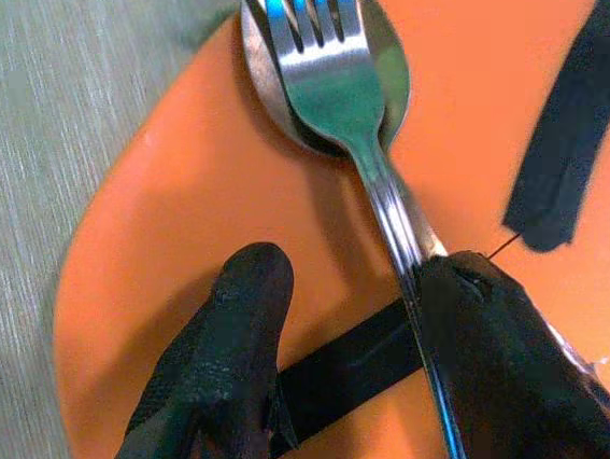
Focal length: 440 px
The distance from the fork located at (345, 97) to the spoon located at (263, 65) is 25 mm.
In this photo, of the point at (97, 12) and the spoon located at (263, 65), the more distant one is the point at (97, 12).
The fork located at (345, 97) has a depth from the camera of 112 mm.
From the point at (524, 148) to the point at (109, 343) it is 124 mm.
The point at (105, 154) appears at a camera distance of 137 mm.
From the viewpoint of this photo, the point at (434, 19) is 122 mm away.
